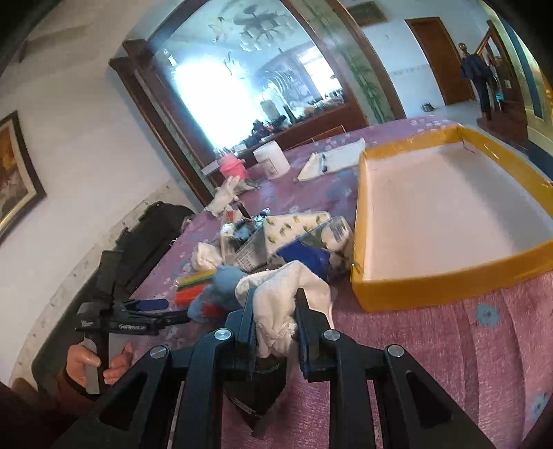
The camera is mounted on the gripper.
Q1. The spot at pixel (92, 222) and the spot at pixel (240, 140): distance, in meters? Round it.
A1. 1.33 m

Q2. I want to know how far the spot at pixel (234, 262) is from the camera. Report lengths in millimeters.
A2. 272 mm

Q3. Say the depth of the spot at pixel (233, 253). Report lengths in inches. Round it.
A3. 12 in

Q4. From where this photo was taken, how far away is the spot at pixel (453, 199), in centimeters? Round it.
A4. 18 cm

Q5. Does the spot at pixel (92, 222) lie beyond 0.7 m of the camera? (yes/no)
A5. yes

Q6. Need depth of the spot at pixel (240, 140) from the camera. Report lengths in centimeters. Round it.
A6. 155 cm

